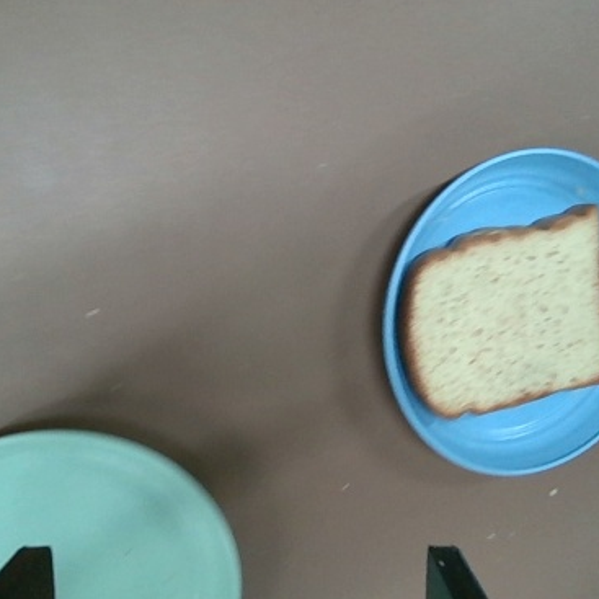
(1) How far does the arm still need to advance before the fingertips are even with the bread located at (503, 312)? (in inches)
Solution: 8.6 inches along the approach axis.
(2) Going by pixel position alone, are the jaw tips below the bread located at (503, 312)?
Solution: Yes.
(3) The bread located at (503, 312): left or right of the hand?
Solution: Right.
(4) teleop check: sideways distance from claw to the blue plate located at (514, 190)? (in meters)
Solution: Around 0.153 meters to the right.
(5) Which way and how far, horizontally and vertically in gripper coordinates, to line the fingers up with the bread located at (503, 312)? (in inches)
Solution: You'd move 5.6 inches to the right and 1.9 inches up.
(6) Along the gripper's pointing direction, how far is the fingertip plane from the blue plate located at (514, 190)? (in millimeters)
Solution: 237 millimeters or so.
